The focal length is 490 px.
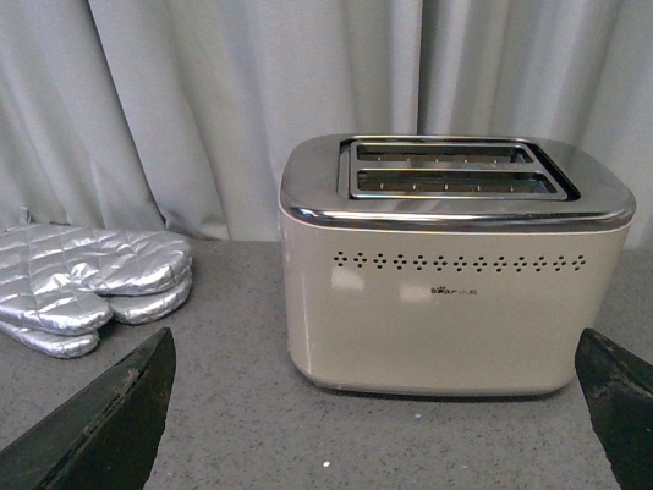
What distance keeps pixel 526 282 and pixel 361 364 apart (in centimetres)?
13.9

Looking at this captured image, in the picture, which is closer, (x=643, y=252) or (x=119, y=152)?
(x=119, y=152)

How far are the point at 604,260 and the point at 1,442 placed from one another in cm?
46.9

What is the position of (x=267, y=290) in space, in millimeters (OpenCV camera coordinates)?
(-65, 49, 537)

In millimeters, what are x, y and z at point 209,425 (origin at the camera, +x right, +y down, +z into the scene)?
(-93, 144, 390)

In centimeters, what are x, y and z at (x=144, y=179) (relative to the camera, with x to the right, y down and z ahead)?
(-21.7, -7.9, 57.9)

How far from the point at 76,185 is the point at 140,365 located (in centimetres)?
59.4

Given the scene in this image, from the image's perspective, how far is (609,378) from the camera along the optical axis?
89 millimetres

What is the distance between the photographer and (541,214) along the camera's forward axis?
313 millimetres

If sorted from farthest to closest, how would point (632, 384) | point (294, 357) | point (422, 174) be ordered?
point (294, 357) → point (422, 174) → point (632, 384)

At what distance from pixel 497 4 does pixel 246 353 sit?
1.410 feet

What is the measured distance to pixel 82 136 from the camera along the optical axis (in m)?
0.546

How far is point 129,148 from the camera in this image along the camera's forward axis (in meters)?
0.553

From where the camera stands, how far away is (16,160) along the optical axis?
58.6 centimetres

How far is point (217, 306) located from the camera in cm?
51.6

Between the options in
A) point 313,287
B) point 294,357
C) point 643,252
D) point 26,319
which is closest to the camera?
point 313,287

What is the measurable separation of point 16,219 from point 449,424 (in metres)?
0.578

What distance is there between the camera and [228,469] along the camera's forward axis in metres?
0.359

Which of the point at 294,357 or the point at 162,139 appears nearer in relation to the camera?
the point at 294,357

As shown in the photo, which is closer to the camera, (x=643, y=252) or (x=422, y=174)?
(x=422, y=174)

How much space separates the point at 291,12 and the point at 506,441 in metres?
0.423

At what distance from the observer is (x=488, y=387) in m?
0.393

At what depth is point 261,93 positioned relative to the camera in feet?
1.725
